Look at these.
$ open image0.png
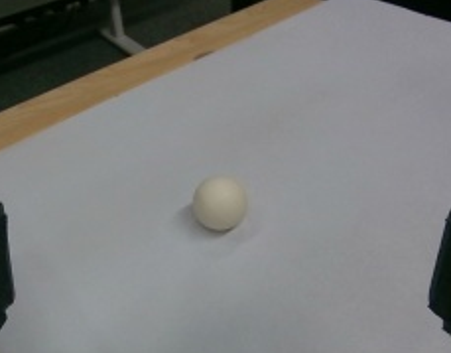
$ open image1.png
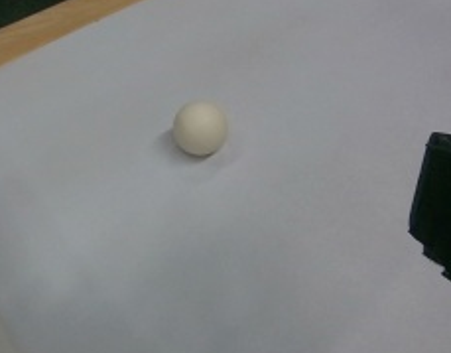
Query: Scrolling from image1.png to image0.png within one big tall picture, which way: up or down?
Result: up
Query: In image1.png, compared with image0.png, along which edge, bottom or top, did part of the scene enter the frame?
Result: bottom
